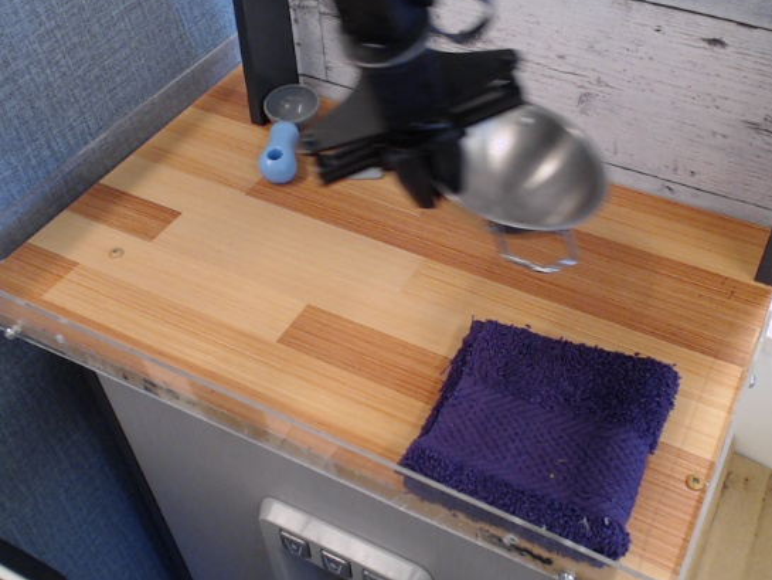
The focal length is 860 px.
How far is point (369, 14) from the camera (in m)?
0.323
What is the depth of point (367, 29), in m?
0.330
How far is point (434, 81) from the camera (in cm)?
36.0
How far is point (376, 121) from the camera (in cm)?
37.3
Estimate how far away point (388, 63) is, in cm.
33.2
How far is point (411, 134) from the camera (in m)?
0.390
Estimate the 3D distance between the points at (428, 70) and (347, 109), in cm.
4.6
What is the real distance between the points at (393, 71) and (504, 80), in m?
0.062
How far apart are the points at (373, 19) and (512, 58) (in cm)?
7.7
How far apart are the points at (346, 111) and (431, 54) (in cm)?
5.2
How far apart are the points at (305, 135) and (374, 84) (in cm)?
4.5
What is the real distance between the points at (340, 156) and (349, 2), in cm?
8.6
